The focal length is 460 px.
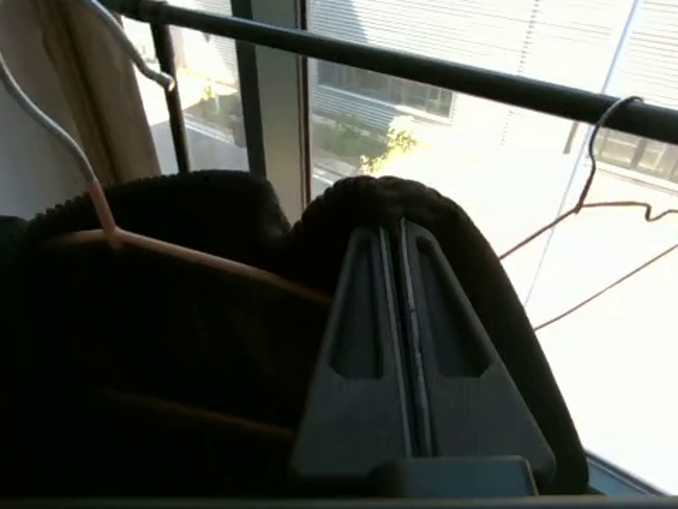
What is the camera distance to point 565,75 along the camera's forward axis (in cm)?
82.0

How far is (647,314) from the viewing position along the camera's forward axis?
0.994m

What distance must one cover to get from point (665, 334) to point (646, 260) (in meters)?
0.200

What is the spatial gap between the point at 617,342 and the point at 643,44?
26.87 inches

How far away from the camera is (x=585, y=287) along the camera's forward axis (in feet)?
3.441

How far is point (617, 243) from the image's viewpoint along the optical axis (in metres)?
0.946

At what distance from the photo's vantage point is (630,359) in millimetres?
1081

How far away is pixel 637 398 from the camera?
1126 mm

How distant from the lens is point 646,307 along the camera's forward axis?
0.986 meters

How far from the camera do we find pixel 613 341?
3.553 feet

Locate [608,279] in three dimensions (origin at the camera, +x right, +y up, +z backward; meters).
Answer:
(0.610, -0.056, -1.006)

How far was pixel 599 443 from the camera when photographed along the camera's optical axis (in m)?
1.271

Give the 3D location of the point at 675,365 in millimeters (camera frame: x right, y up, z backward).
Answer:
(783, -258, -1020)

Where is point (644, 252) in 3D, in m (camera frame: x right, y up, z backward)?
(0.639, 0.004, -0.923)

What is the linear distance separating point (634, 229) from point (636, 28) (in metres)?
0.388
